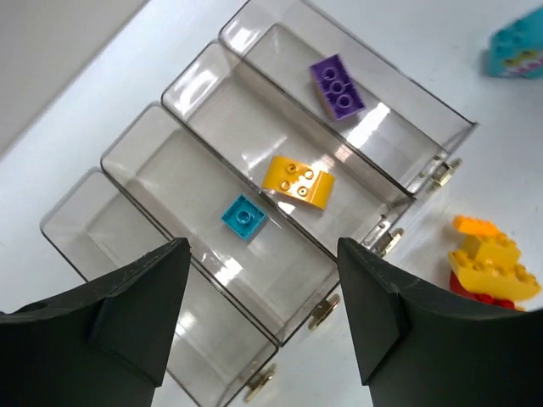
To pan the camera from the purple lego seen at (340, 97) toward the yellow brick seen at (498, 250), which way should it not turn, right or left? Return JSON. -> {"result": "left"}
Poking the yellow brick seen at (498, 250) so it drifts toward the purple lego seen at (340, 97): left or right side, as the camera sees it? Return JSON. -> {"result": "right"}
